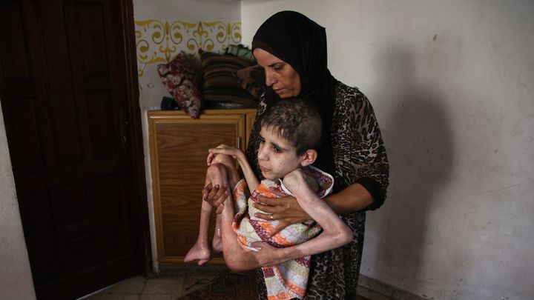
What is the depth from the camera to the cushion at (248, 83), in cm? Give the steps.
Edge pixels: (257, 64), (257, 98)
Actual span across the line of sight: about 21.7 cm
Span in pixels = 98 - 64 = 34 px
Focal length: about 380 px
Depth = focal length * actual span / span in pixels = 380 * 21.7 / 34 = 242.5 cm
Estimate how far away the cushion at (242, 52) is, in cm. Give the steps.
Edge pixels: (225, 49), (255, 61)
Actual span across the line of sight: about 23.7 cm
Span in pixels = sqrt((255 - 225)^2 + (61 - 49)^2) = 32 px
Depth = focal length * actual span / span in pixels = 380 * 23.7 / 32 = 281.4 cm
